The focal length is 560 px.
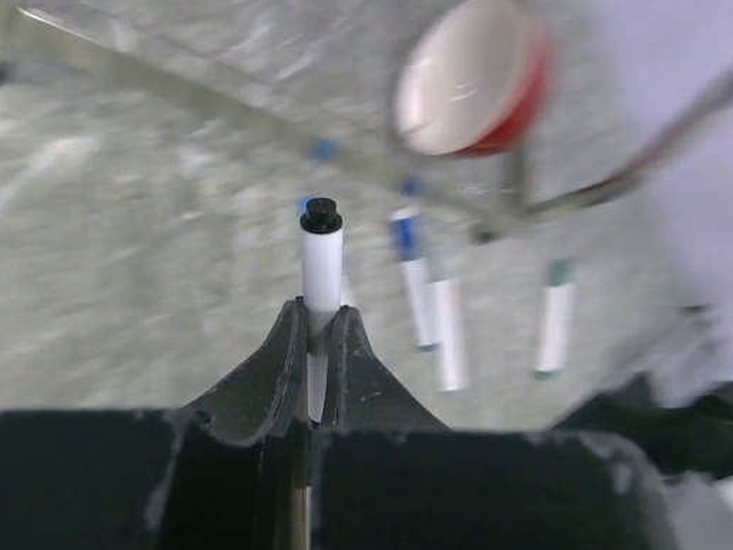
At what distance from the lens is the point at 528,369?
51.3 centimetres

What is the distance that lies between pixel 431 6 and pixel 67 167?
36.8 centimetres

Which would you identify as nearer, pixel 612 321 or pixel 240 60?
pixel 240 60

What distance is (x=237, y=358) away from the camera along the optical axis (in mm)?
347

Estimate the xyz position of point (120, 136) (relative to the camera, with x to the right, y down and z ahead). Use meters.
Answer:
(-0.147, -0.083, 0.324)

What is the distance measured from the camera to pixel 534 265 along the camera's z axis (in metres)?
0.544

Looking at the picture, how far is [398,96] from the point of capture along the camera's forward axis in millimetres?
428

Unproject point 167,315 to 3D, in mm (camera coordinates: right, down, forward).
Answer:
(-117, 24, 325)

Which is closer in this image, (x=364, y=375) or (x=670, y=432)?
(x=364, y=375)

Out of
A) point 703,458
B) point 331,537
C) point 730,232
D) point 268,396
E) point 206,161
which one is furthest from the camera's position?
point 730,232

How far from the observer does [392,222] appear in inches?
17.32

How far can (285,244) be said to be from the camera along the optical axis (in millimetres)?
381

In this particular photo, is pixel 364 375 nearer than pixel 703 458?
Yes

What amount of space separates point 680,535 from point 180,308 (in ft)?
1.941

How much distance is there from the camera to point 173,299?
32.8cm

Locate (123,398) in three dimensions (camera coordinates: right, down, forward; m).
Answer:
(-0.134, 0.068, 0.304)

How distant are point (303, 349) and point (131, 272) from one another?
0.791ft

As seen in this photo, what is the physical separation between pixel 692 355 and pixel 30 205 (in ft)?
2.371

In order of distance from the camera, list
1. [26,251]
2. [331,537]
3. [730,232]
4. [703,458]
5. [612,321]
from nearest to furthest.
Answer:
1. [331,537]
2. [26,251]
3. [703,458]
4. [612,321]
5. [730,232]

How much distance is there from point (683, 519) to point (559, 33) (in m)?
0.566

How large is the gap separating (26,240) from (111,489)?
1.001 ft

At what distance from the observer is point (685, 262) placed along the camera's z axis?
74.2 cm

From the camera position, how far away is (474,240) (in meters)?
0.497
